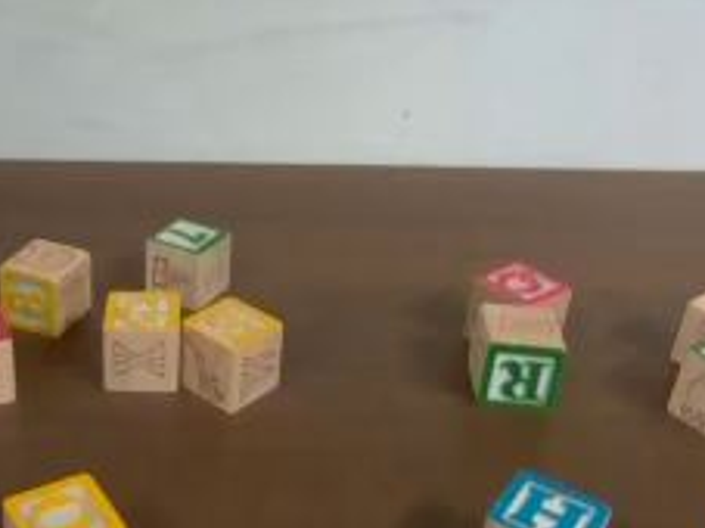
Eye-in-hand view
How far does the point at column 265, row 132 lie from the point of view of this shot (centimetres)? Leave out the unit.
61.9
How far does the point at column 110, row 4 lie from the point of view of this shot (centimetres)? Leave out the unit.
56.5
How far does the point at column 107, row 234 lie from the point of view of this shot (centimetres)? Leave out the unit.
52.8
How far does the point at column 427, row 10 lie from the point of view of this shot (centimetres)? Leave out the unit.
59.9
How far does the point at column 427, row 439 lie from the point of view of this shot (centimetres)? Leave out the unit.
40.5
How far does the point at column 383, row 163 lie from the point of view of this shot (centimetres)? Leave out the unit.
64.1
